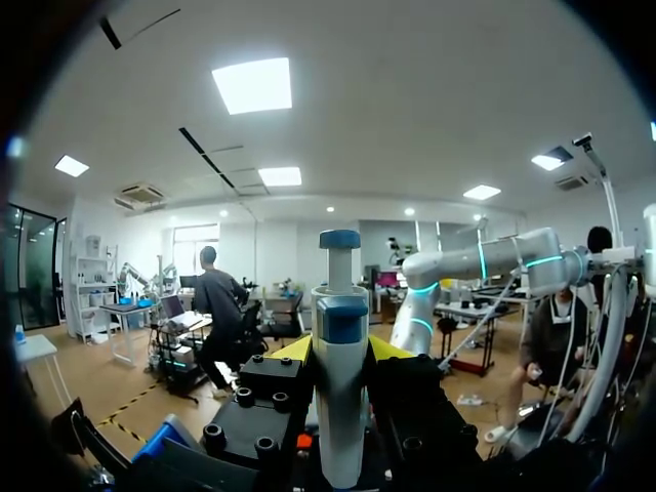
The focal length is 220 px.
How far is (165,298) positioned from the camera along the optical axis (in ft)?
5.288

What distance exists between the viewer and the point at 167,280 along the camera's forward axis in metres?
3.984

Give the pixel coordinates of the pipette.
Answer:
(340,309)

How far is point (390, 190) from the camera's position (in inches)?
150.42

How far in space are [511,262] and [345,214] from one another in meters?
4.800

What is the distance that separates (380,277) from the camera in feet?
17.912

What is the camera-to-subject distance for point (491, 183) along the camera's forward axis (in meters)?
3.077

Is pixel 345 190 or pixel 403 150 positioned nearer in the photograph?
pixel 403 150

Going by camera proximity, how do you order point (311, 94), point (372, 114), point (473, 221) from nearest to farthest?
point (311, 94)
point (372, 114)
point (473, 221)

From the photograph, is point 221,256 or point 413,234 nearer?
point 221,256

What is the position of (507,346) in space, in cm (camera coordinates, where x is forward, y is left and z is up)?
(224.9, -246.6, -131.6)

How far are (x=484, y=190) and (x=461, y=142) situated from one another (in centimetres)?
189.6

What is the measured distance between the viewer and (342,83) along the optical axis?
1.324m

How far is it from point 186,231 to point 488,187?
23.852 ft

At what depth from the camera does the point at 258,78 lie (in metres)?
1.104

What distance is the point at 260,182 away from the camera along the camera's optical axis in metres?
3.212

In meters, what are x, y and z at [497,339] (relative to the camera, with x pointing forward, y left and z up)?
(2.622, -2.559, -1.338)

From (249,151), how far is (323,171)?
1.160 metres
